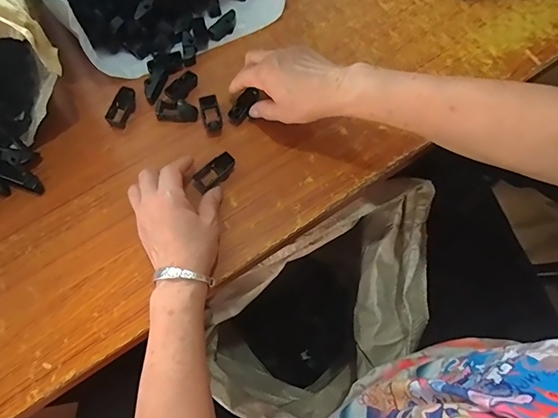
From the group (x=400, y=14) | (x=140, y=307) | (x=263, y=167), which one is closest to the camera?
(x=140, y=307)

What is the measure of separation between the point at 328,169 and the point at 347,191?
36 mm

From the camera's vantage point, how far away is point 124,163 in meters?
0.480

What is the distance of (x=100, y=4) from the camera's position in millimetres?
521

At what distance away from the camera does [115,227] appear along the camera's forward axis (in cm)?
44.5

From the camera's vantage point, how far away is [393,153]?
484 mm

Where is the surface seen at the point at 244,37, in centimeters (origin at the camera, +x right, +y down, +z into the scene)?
(-4.8, -23.4, 54.8)

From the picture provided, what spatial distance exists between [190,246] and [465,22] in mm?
468

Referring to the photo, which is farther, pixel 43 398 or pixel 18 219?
pixel 18 219

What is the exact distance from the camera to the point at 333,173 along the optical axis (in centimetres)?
47.3

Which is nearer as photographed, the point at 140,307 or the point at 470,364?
the point at 470,364

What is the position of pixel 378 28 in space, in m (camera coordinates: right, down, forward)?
(0.131, -0.240, 0.547)

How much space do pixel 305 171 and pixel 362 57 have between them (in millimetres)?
187

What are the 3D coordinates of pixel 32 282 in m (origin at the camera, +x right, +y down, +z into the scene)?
(-0.269, 0.080, 0.417)

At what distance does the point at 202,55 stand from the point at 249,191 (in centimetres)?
21.0

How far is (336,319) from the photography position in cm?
95.0

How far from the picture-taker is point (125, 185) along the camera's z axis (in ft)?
1.539

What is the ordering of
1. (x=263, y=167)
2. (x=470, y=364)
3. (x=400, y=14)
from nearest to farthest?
(x=470, y=364)
(x=263, y=167)
(x=400, y=14)

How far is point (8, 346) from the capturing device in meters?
0.390

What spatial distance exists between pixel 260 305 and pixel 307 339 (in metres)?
0.127

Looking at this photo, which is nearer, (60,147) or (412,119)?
(412,119)

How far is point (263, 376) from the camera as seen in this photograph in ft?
2.027

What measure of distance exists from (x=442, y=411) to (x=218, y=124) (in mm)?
374
